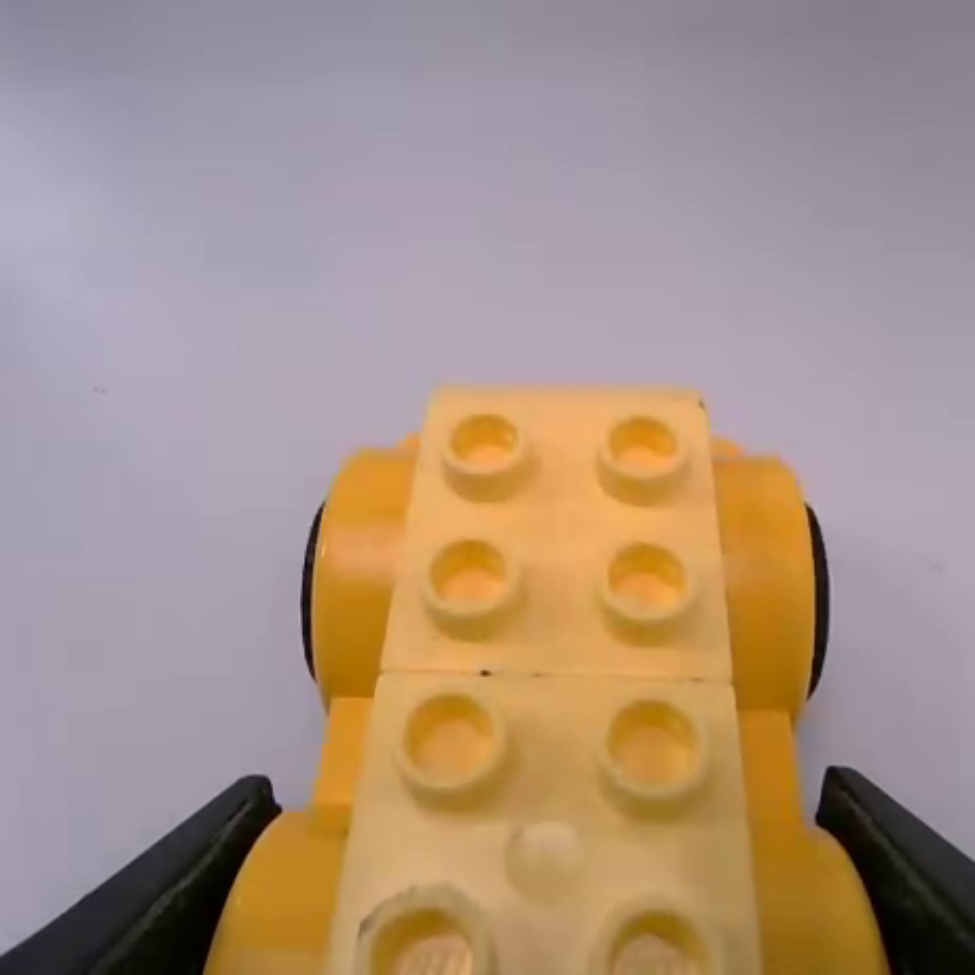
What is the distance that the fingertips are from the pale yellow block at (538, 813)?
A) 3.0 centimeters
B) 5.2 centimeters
A)
